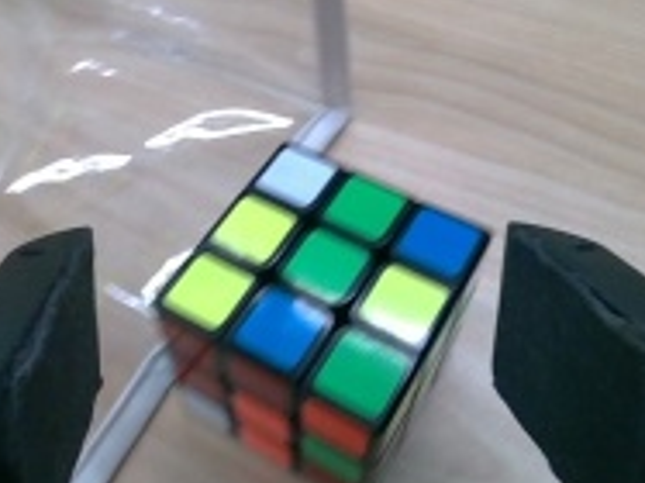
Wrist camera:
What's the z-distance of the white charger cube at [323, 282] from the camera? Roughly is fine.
I don't see the white charger cube anywhere in the frame.
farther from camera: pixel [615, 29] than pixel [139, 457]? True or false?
true
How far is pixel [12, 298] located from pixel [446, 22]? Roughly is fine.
0.26 metres
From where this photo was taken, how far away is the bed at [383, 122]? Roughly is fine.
I can't tell, because I don't see any bed.
